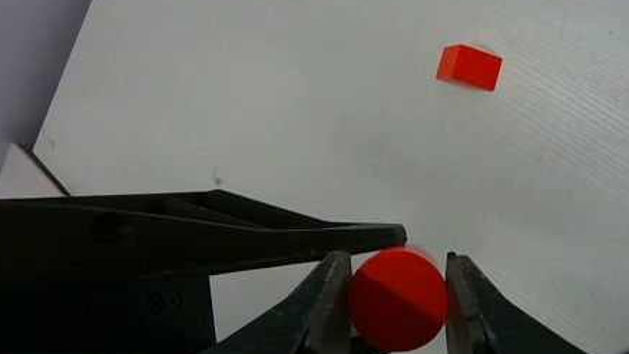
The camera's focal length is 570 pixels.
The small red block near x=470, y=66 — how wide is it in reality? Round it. Around 1 inch, I'd say.
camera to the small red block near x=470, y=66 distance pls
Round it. The small red block near x=470, y=66 sits about 16 inches away.
